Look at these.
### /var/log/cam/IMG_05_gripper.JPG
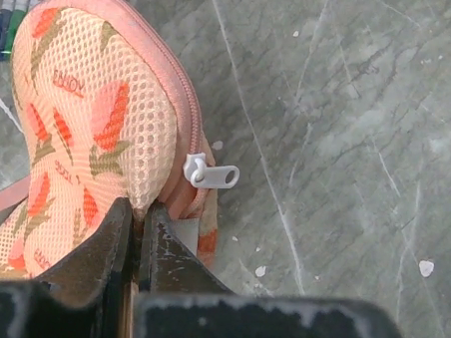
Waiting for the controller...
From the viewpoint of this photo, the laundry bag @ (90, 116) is 15 centimeters away.
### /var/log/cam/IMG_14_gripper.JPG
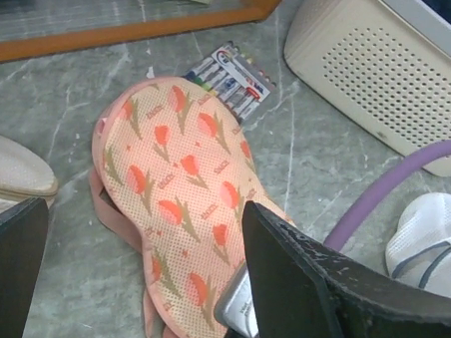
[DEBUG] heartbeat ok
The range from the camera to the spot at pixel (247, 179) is 48 centimeters.
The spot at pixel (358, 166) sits 65 centimeters from the camera.
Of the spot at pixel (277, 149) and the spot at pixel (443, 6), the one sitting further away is the spot at pixel (443, 6).
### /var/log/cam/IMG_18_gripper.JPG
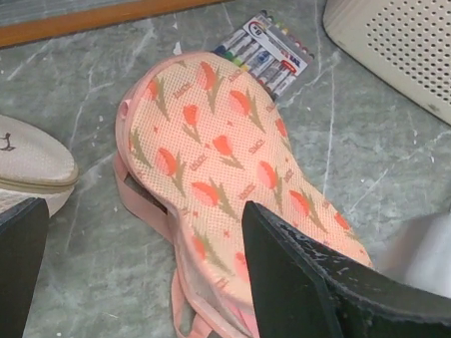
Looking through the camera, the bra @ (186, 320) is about 40 centimeters away.
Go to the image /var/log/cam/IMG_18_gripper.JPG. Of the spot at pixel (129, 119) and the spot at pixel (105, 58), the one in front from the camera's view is the spot at pixel (129, 119).
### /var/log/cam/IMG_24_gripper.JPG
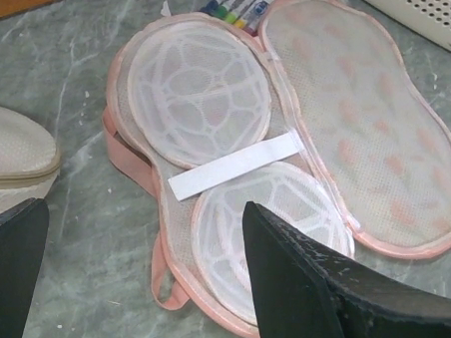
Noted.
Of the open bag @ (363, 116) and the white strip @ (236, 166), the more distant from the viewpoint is the open bag.
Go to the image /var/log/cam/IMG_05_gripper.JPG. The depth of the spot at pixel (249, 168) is 32 centimeters.
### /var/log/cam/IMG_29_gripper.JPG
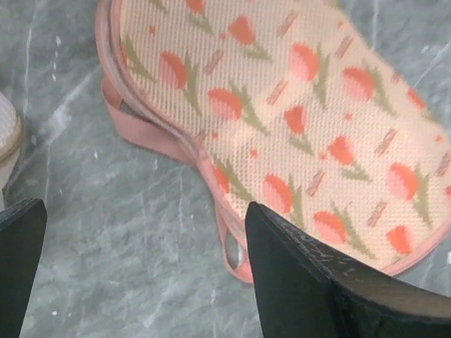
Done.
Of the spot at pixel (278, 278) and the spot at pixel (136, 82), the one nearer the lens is the spot at pixel (278, 278).
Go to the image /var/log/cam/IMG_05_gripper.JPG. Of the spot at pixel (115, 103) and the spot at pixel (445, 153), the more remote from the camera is the spot at pixel (445, 153).
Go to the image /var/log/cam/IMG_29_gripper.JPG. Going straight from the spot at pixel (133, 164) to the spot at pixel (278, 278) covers 24 centimeters.
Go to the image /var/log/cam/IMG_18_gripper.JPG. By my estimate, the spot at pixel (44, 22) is 43 centimeters from the camera.
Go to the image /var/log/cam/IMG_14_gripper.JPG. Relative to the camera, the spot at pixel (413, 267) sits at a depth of 58 centimeters.
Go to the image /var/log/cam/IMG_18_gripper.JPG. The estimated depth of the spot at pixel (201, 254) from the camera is 38 centimeters.
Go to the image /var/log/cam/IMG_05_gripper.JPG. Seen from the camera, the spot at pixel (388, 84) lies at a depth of 31 centimeters.
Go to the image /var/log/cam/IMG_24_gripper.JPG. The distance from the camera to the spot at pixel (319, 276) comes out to 9 centimeters.
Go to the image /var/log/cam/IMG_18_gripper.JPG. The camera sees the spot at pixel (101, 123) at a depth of 43 centimeters.
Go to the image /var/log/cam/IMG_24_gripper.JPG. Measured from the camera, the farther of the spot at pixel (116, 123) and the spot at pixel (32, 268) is the spot at pixel (116, 123).
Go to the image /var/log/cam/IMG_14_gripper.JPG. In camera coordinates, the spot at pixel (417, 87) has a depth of 60 centimeters.
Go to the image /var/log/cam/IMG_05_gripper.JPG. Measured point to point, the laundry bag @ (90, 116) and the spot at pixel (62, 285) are 9 centimeters apart.
